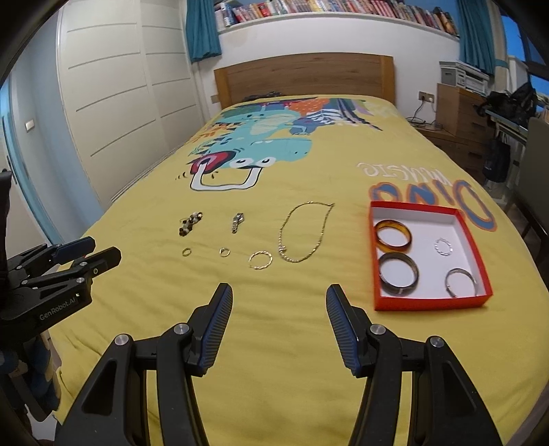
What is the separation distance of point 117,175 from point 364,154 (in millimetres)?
1325

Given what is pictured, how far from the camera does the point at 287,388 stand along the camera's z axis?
0.639 ft

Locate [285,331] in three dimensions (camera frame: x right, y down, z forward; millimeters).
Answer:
(8, 126, 253)

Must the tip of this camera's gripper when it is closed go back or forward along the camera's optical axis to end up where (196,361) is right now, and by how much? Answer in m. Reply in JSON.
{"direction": "back", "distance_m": 0.071}

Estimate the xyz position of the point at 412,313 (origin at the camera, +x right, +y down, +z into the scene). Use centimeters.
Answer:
(18.4, 11.0, 23.5)

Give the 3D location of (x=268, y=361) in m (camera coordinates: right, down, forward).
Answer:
(-0.013, 0.155, 0.225)

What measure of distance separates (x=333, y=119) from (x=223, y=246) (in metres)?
1.00

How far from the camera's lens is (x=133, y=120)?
100.7 centimetres

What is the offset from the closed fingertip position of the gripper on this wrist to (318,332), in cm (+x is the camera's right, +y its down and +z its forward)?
(4.9, 8.9, 11.6)

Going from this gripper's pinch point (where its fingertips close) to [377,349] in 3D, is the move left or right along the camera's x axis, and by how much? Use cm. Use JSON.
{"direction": "right", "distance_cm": 3.5}

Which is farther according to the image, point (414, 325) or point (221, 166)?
point (221, 166)

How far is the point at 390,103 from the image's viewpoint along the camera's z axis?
119.8 centimetres

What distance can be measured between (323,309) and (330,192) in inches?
11.03

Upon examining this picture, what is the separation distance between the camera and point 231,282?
331 millimetres

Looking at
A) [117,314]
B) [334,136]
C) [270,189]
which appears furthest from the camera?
[334,136]

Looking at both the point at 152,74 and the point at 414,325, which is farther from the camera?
the point at 152,74

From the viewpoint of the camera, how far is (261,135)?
93.7 cm

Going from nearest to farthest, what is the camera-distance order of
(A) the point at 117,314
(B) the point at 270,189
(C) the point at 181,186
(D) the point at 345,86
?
1. (A) the point at 117,314
2. (B) the point at 270,189
3. (C) the point at 181,186
4. (D) the point at 345,86

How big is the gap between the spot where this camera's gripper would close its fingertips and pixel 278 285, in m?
0.19

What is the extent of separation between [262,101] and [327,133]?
2.897ft

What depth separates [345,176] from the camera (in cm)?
51.4

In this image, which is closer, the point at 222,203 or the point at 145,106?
the point at 222,203

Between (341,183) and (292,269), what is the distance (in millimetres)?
275

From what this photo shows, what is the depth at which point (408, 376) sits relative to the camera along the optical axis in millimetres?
173

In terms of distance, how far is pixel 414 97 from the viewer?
1293mm

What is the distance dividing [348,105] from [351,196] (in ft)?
3.52

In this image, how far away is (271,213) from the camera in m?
0.44
